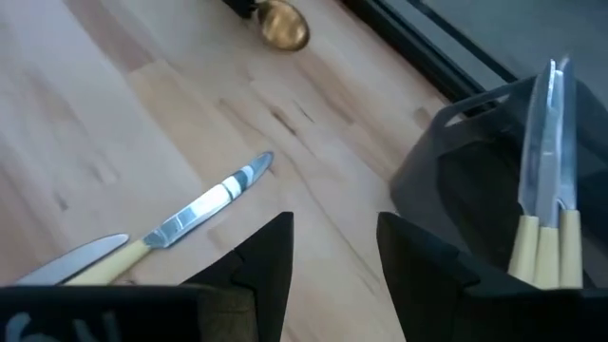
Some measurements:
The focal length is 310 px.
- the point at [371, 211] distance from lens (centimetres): 24
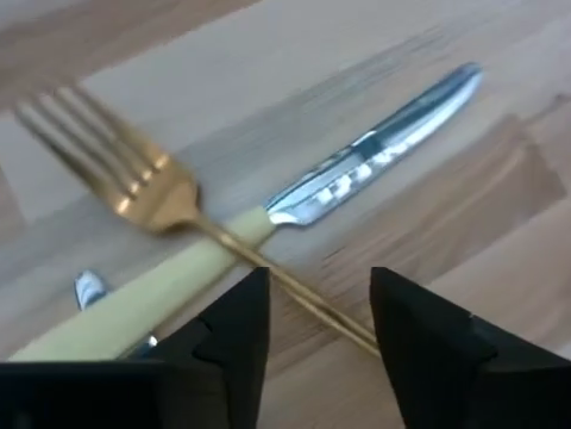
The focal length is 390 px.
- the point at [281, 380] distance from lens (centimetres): 13
